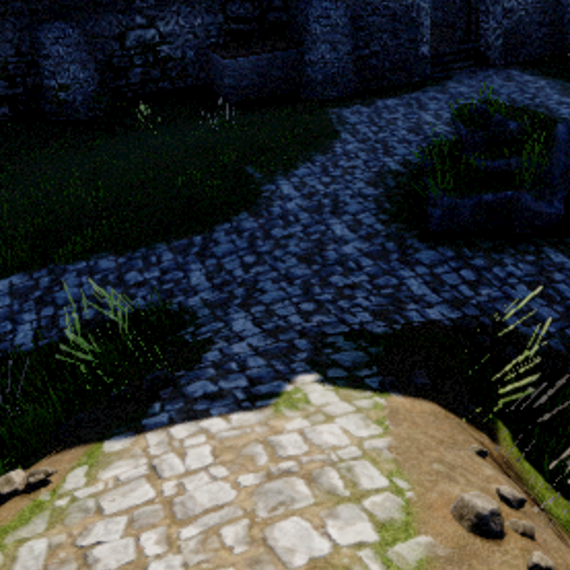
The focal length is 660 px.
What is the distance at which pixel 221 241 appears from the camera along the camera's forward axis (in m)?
13.0

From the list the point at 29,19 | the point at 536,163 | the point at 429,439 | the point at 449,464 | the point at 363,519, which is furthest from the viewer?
the point at 29,19

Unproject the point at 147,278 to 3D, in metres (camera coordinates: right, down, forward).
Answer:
(-2.36, -0.20, 12.12)

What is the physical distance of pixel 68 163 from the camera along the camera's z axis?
60.4ft

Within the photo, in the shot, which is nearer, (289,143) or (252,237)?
(252,237)

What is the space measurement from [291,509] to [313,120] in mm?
15792

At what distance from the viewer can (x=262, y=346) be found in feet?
26.6

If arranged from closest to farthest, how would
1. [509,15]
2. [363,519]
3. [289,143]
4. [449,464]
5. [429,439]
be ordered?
1. [363,519]
2. [449,464]
3. [429,439]
4. [289,143]
5. [509,15]

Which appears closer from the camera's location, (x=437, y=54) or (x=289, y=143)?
(x=289, y=143)

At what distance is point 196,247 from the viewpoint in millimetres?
12877

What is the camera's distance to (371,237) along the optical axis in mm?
11881

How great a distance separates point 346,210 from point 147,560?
9840 mm

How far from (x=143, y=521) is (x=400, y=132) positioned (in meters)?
14.8

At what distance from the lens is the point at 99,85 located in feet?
72.2

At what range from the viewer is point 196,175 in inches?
633

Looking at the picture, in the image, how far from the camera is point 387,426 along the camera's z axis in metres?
5.64

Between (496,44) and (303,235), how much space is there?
1558 cm

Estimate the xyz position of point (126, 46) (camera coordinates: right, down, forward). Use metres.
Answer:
(-5.35, -8.30, 22.49)

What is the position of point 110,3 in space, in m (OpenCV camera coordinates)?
(-5.74, -9.46, 21.66)

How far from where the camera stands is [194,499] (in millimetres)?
4707

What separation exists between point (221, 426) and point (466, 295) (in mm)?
5301

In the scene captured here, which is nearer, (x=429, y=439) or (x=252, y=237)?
(x=429, y=439)

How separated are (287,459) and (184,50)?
823 inches
